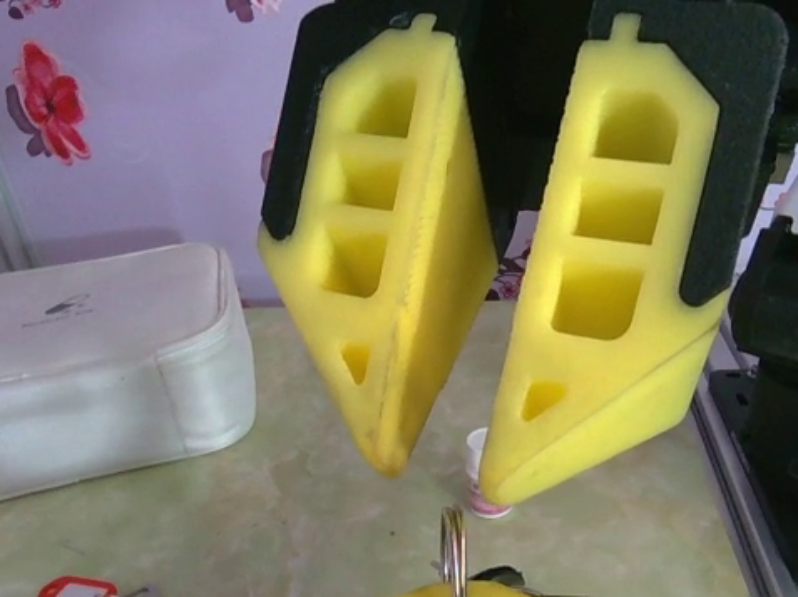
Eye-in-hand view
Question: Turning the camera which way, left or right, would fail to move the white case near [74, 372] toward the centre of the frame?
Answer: Right.

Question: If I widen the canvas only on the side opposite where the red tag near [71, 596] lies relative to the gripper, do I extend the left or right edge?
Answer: Right.

